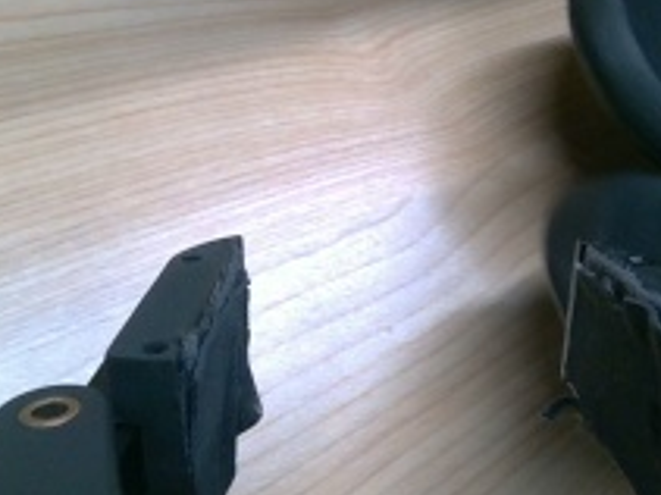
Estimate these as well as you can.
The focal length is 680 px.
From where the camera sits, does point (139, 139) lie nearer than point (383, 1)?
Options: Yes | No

Yes

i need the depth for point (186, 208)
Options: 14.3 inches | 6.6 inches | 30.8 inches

6.6 inches

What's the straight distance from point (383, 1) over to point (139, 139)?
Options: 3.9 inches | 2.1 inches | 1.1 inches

3.9 inches

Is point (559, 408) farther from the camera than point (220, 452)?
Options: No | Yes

Yes

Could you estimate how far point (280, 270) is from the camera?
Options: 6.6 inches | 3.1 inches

6.6 inches

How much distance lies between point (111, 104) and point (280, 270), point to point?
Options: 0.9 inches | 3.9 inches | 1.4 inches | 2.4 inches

2.4 inches

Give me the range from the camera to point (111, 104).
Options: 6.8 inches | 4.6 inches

6.8 inches

